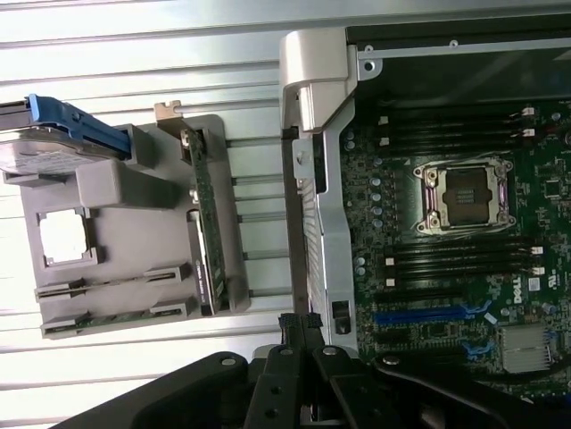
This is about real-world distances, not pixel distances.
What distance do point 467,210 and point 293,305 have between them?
20.0cm

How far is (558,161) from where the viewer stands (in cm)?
35.6

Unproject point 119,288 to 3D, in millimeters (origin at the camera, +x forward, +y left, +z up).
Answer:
(361, 171, -72)

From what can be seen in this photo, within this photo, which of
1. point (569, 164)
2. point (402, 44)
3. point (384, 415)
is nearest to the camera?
point (384, 415)

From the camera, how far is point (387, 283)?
0.338 meters

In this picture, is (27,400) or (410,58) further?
(27,400)

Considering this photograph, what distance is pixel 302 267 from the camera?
13.96 inches

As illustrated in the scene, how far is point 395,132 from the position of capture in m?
0.348

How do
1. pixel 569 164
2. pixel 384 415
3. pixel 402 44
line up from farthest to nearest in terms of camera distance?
pixel 569 164 → pixel 402 44 → pixel 384 415

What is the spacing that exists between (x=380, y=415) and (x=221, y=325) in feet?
1.039

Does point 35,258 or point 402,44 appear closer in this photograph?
point 402,44

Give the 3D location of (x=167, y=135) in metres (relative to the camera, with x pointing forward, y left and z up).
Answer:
(0.362, 0.121, 0.086)

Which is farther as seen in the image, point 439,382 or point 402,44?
point 402,44

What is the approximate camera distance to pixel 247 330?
373mm

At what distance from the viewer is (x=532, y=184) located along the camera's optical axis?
0.356 meters

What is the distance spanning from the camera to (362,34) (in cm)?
20.1

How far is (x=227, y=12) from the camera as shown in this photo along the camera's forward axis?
371mm

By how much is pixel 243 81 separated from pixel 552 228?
0.355m

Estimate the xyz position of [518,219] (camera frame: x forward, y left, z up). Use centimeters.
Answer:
(35.6, -24.0, -0.1)

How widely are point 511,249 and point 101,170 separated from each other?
378 millimetres

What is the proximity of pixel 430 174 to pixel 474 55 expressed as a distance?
0.149 meters

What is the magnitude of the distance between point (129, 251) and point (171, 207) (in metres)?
0.063

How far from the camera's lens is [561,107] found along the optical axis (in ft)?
1.164
